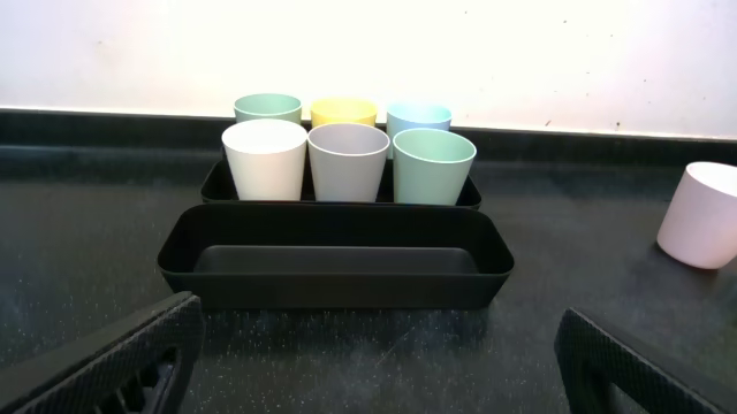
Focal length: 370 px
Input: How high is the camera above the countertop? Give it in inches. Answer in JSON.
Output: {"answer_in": 8.9}
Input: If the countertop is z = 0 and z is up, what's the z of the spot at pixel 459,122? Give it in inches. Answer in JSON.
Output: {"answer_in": 2.0}
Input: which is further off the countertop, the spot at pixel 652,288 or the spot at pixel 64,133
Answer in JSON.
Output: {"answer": "spot at pixel 64,133"}
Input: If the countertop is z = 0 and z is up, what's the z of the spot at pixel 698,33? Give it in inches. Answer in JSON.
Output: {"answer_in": 7.3}
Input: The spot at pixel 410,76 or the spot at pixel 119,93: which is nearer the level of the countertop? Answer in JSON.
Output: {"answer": "spot at pixel 119,93"}
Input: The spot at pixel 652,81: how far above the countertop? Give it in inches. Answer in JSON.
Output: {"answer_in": 4.8}
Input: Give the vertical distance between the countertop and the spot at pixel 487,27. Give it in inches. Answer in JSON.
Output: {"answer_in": 6.8}
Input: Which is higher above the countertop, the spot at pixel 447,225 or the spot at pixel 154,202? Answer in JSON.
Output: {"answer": "spot at pixel 447,225"}
